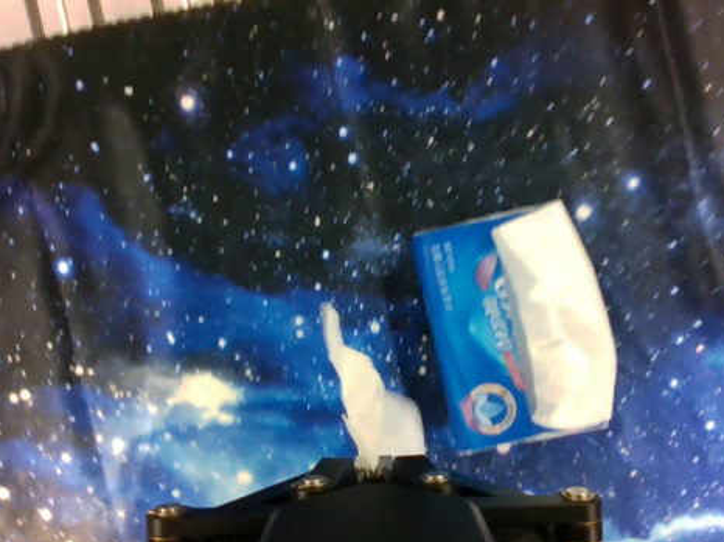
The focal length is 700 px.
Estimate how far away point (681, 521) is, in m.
0.474
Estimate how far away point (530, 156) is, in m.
0.460
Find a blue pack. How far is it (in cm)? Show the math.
Location: (460, 274)
Endpoints: (466, 222), (503, 441)
Size in pixels = √((503 - 466)² + (441 - 222)²) = 222 px
Real size ≈ 13.3 cm
Depth = focal length · real size / size in pixels = 700 · 13.3 / 222 = 41.9 cm
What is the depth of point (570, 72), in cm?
45.6
